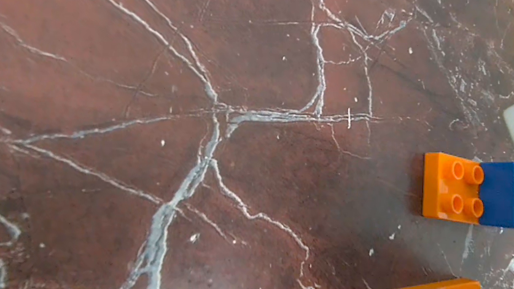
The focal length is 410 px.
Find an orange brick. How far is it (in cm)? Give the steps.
Location: (452, 179)
Endpoints: (452, 220), (454, 156)
Apparent size = sqrt((454 - 452)**2 + (220 - 156)**2) = 64 px
True size ~ 3.1 cm
Distance = focal length * true size / apparent size = 410 * 3.1 / 64 = 19.9 cm
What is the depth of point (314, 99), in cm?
19.2
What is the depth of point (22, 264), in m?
0.131
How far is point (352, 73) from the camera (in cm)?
20.4
